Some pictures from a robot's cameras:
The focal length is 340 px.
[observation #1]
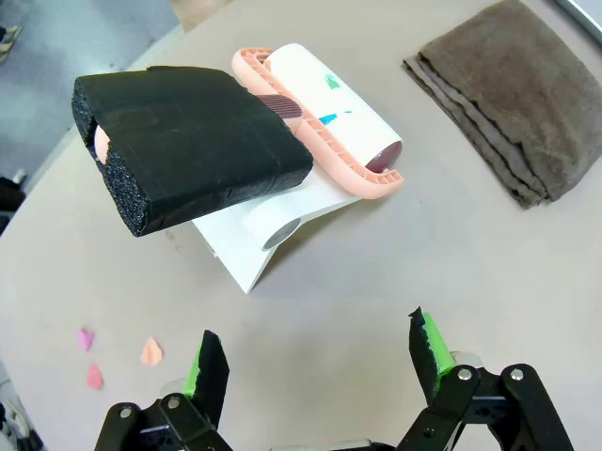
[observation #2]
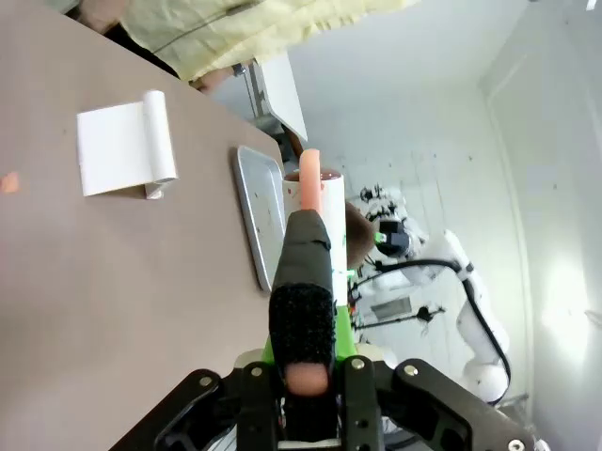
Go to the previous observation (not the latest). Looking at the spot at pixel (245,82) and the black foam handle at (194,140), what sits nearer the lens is the black foam handle at (194,140).
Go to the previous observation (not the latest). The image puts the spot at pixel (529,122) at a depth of 8.7 inches.
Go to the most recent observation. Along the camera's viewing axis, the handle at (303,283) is 3.9 inches out.
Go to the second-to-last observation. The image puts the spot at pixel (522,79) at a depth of 9.0 inches.
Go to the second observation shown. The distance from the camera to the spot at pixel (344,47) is 112.4 inches.
